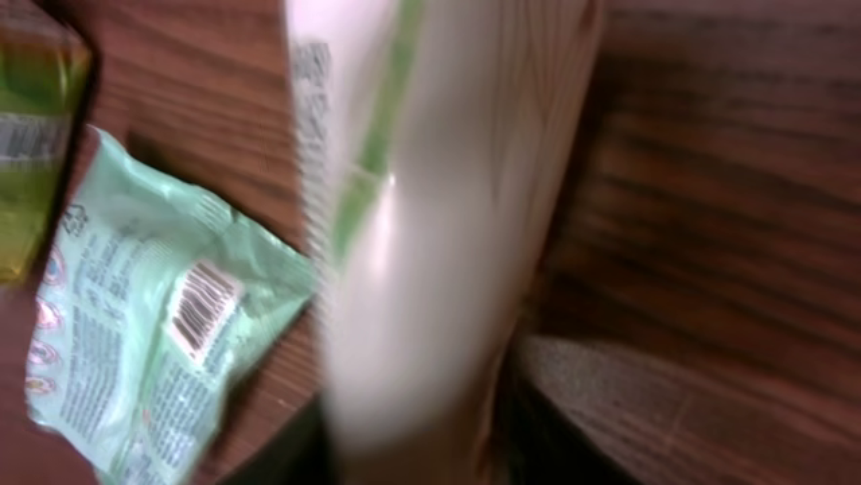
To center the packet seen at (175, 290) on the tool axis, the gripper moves 72 mm left and 6 mm up.
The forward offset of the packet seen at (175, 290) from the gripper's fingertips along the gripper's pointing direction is 35 mm.
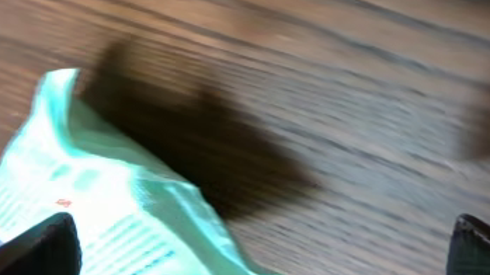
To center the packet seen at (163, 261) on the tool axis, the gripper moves 26 mm left and 26 mm down.
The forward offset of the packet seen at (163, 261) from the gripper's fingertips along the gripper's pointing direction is 18 mm.
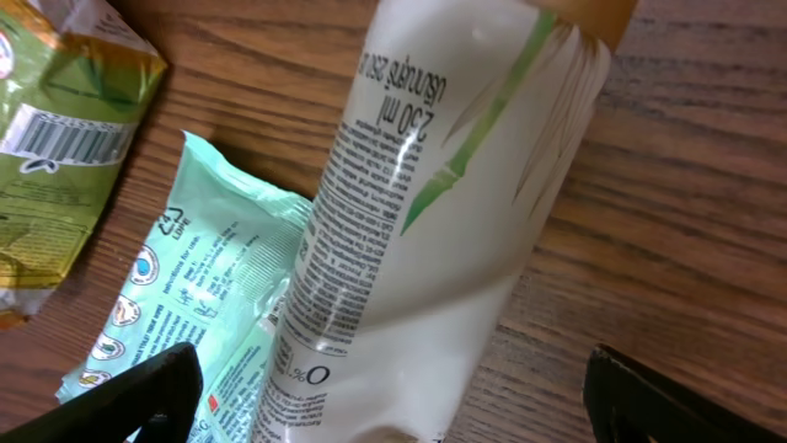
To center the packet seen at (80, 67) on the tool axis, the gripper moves 88 mm left and 64 mm up.
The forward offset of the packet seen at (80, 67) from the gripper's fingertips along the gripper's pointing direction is 47 mm.
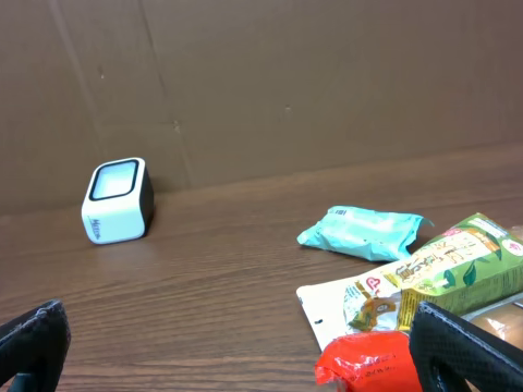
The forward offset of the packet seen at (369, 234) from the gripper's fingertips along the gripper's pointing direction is 264 mm.
